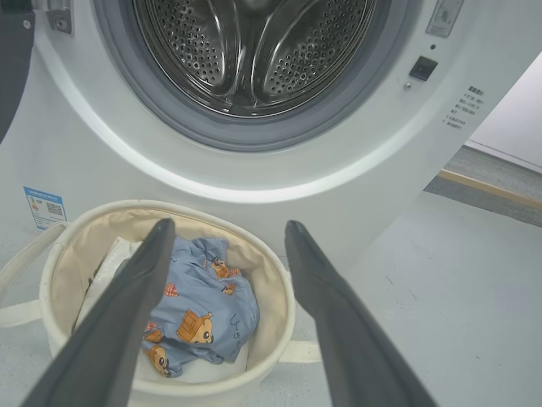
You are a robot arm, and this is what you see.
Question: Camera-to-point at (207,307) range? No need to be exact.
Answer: About 0.35 metres

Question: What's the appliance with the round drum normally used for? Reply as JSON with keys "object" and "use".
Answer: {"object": "front-loading washing machine", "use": "washing laundry"}

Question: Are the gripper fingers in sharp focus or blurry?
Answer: The gripper fingers look blurry.

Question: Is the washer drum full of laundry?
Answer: No, the visible part of the drum looks empty.

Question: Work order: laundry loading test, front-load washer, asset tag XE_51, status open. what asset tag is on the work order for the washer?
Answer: The washer's asset tag is XE_51.

